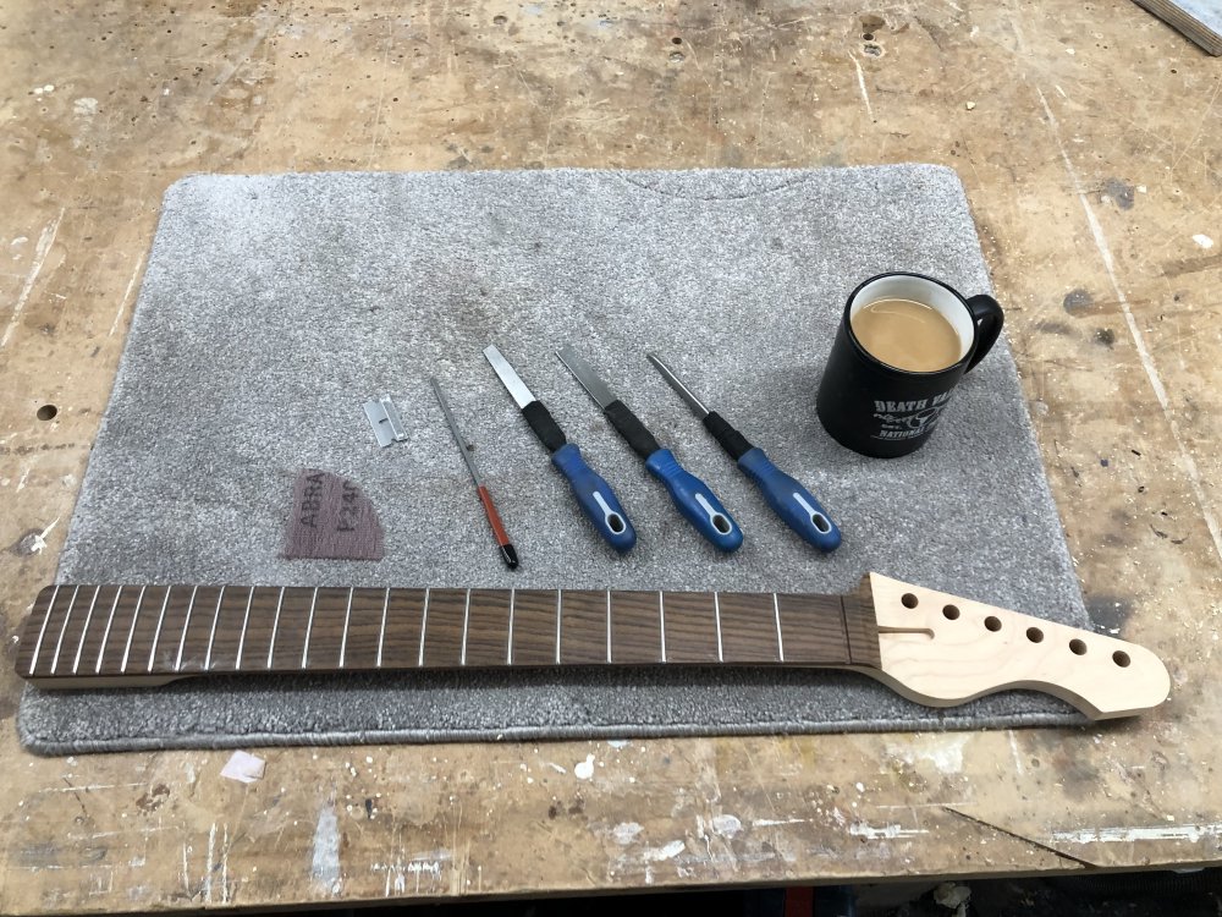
How far do you reckon the point at [430, 407] is from the black coffee mug near [893, 390]?
Options: 304 mm | 704 mm | 463 mm
304 mm
what depth is the black coffee mug at
Options: 938 mm | 587 mm
587 mm
Let me know how far beyond the point at [259, 472] the point at [1144, 184] sits along the viewing direction.
Options: 335 mm | 142 mm | 218 mm
142 mm
Identify the one closer to the camera: the point at [430, 407] or the point at [358, 732].
Options: the point at [358, 732] | the point at [430, 407]
the point at [358, 732]
Distance of the guitar neck near [581, 633] from the lens?
Options: 1039 mm | 574 mm
574 mm
Taking depth into account, what's the distance between the guitar neck near [581, 633] and the point at [358, 732]?
Options: 138 mm | 66 mm
138 mm
